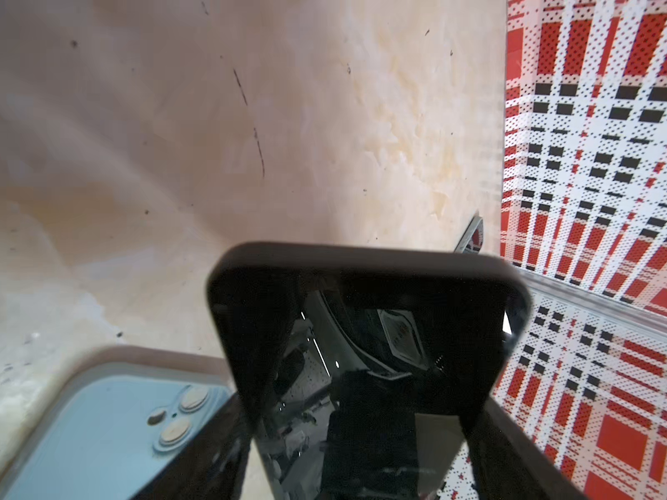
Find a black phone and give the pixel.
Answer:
(365, 324)

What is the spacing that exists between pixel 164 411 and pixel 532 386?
793 millimetres

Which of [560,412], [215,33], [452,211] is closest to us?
[215,33]

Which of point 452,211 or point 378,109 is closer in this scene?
point 378,109

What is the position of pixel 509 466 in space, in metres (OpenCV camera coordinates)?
(0.043, 0.049, 0.065)

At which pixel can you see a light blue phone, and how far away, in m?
(96, 432), 0.133 m

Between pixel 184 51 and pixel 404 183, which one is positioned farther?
pixel 404 183

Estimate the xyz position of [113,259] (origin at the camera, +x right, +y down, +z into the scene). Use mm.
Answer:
(-86, 3, 120)

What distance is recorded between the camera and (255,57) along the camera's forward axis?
5.23 inches

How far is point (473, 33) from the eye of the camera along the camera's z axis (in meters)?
0.27

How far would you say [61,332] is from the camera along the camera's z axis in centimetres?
11.6

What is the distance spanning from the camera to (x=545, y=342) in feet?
2.22

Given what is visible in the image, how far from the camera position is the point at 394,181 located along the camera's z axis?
243 millimetres

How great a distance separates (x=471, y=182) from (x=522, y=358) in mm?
547

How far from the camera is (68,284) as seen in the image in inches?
4.46

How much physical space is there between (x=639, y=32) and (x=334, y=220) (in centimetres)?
42.4

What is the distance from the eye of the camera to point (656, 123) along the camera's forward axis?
1.120 ft

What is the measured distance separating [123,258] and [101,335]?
3.2cm

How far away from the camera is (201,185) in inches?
5.29
